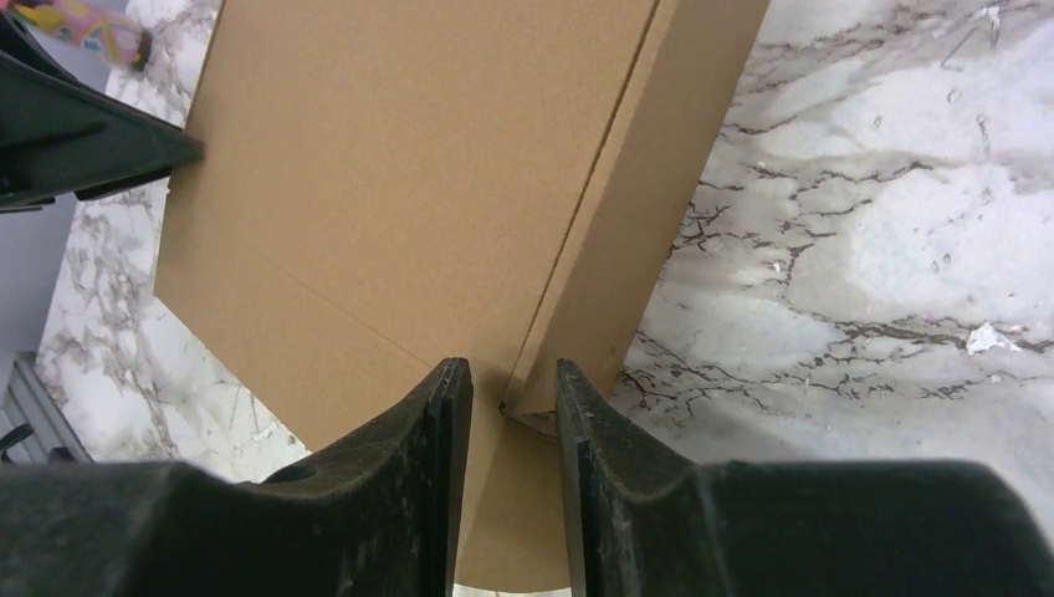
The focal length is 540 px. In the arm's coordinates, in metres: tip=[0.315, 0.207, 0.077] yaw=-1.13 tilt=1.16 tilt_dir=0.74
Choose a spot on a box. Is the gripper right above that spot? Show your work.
Box: at (426, 210)
Going straight down, the gripper lands at: (517, 370)
Offset right in the picture ~ -0.033 m
Offset up in the picture ~ 0.053 m
Picture right, in the arm's axes = (cos(yaw), sin(yaw)) = (cos(-1.13), sin(-1.13)) = (0.427, -0.904)
Picture up, in the arm's axes = (-sin(yaw), cos(yaw)) = (0.904, 0.427)
Move = offset right * picture right + offset up * picture up = -0.033 * (0.427, -0.904) + 0.053 * (0.904, 0.427) = (0.034, 0.052) m
Goal = tip + move = (0.315, 0.207) + (0.034, 0.052) = (0.349, 0.259) m
Length of the move = sqrt(0.034**2 + 0.052**2) = 0.062 m
Lined up (within 0.02 m)? 0.062 >= 0.02, so no
